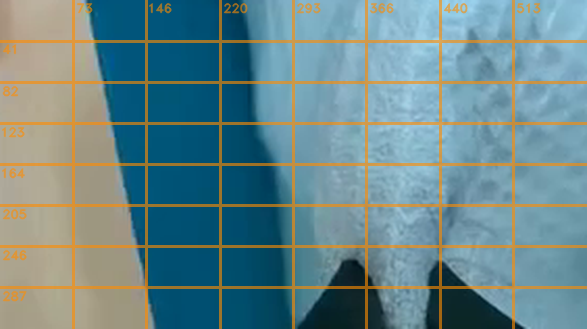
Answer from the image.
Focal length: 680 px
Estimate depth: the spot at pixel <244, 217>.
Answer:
0.166 m
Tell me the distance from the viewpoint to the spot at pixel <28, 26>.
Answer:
0.291 m
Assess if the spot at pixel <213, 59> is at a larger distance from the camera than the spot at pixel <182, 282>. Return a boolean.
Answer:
True
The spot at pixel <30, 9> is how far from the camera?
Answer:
0.292 m
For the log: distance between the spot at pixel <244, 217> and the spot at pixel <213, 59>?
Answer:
0.043 m
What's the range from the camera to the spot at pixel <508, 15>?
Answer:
0.121 m
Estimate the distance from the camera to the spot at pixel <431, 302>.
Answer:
0.088 m
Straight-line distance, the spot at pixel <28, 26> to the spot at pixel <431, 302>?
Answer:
0.251 m
